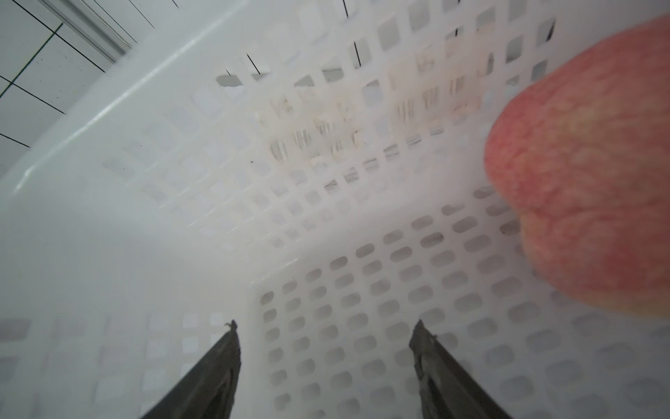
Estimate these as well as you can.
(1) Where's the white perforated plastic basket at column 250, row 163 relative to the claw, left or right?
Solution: Left, that's it.
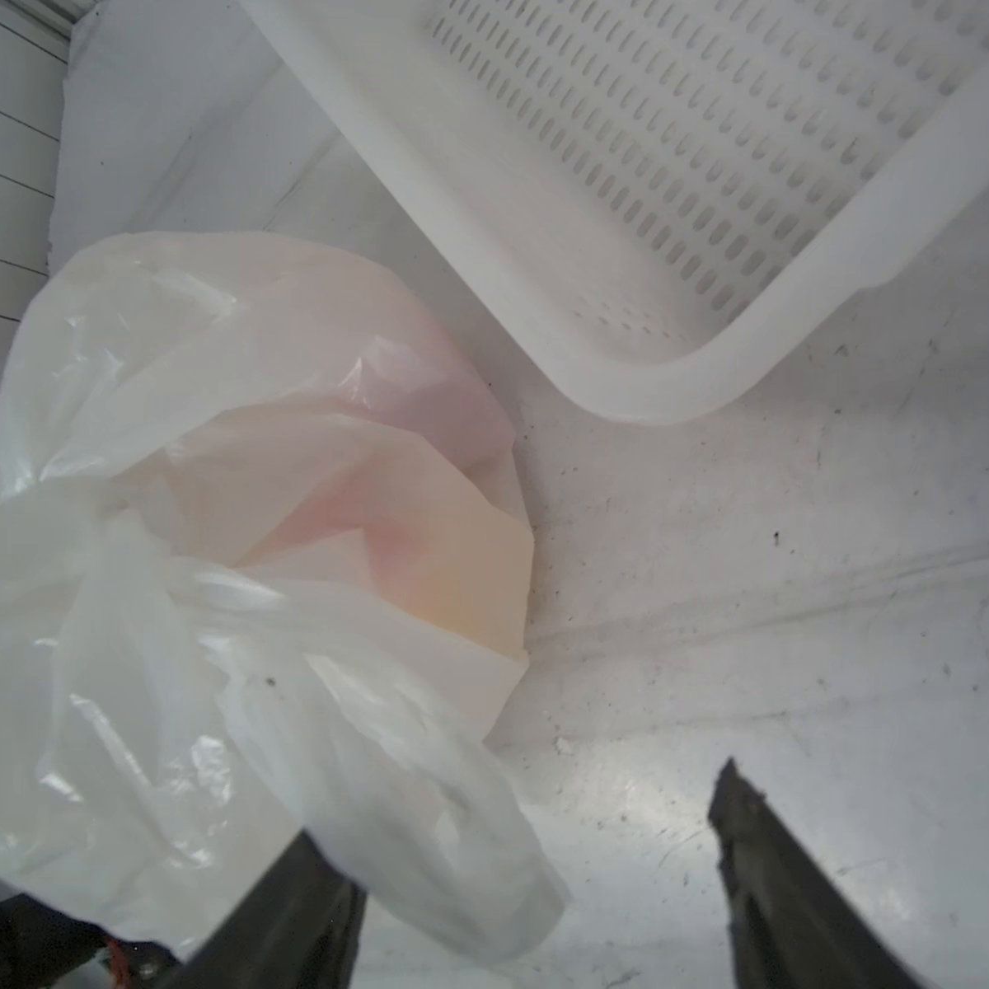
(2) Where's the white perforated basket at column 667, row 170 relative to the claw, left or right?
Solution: Right, that's it.
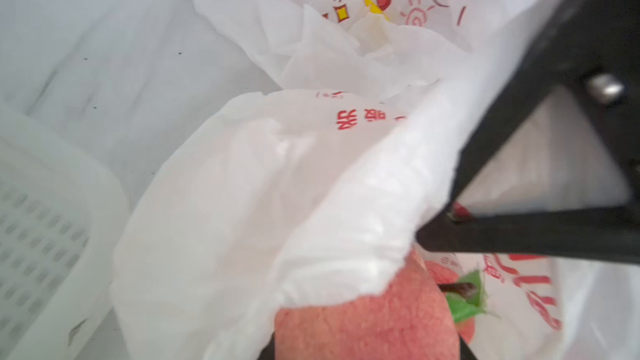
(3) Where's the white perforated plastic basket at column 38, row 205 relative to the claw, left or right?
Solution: Left, that's it.
